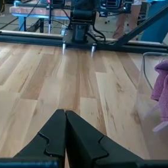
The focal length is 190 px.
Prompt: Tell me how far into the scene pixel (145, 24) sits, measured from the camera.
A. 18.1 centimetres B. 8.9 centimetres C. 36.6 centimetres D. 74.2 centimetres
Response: D

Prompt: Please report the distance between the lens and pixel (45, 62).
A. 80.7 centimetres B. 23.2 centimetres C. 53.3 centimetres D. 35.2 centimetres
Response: C

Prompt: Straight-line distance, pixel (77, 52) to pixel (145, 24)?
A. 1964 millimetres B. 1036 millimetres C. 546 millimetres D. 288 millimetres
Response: D

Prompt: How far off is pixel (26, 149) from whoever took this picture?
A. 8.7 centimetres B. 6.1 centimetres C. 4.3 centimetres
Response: B

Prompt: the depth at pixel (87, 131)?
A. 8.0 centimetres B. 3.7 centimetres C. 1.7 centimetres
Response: A

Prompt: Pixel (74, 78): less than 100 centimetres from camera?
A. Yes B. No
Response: A

